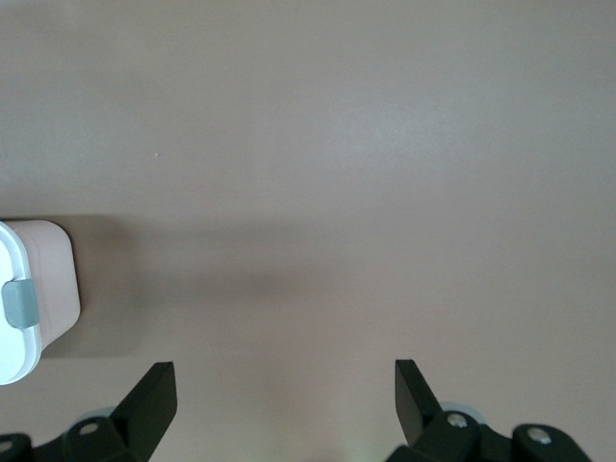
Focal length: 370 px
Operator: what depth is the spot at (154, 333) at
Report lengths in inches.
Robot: ~25.7in.
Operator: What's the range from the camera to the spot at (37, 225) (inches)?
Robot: ~22.6in.
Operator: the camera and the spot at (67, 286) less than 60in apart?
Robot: Yes.
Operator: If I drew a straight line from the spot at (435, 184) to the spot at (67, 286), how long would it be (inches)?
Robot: ~24.3in.
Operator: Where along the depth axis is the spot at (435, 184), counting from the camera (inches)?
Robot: ~23.3in.
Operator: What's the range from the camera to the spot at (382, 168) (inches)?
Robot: ~23.3in.
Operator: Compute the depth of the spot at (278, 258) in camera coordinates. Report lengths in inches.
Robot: ~24.5in.
